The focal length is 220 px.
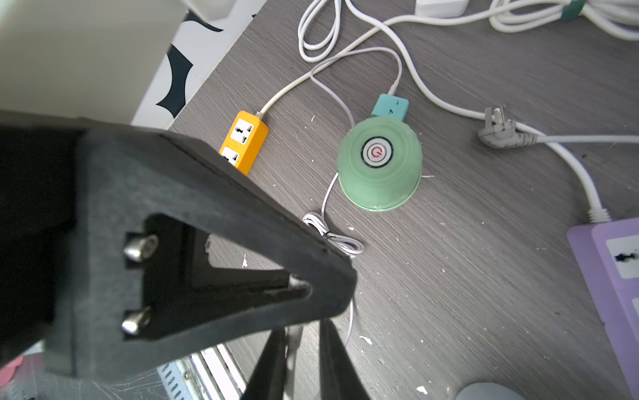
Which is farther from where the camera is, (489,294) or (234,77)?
(234,77)

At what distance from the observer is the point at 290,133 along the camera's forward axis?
373mm

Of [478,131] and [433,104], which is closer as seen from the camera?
[478,131]

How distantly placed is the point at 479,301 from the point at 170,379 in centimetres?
47.1

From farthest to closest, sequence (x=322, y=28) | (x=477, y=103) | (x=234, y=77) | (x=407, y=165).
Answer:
(x=234, y=77) → (x=322, y=28) → (x=477, y=103) → (x=407, y=165)

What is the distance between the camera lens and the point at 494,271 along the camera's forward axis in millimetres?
256

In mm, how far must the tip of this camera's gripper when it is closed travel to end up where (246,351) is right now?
307

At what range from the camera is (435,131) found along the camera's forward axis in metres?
0.30

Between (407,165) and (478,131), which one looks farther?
(478,131)

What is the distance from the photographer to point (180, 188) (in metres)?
0.06

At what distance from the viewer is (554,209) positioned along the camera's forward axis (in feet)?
0.81

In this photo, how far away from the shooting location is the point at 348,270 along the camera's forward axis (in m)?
0.08

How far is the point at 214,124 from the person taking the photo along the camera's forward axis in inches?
16.87

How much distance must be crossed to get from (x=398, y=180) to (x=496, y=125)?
0.15m

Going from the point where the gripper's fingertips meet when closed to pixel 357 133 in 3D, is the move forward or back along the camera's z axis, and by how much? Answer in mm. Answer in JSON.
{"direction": "forward", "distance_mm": 122}

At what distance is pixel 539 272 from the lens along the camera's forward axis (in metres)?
0.24

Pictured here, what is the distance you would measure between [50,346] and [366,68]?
40.1 cm

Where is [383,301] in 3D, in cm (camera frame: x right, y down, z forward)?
(9.8, 11.9, 28.8)

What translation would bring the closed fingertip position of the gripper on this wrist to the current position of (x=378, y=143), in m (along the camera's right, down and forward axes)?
(0.066, -0.102, 0.115)

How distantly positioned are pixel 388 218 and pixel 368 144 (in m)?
0.13

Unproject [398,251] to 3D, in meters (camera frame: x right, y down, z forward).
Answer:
(0.119, 0.061, 0.292)

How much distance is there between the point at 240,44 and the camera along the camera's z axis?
0.44 m

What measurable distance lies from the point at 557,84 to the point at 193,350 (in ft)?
1.39

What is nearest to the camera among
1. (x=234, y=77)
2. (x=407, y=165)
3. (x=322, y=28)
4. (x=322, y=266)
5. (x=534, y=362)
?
(x=322, y=266)

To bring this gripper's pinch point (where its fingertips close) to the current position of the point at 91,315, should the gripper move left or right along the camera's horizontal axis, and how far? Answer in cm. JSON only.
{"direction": "left", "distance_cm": 5.8}

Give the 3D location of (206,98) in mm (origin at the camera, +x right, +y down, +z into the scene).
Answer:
(-201, -192, 446)

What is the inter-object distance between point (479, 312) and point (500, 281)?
0.133 ft
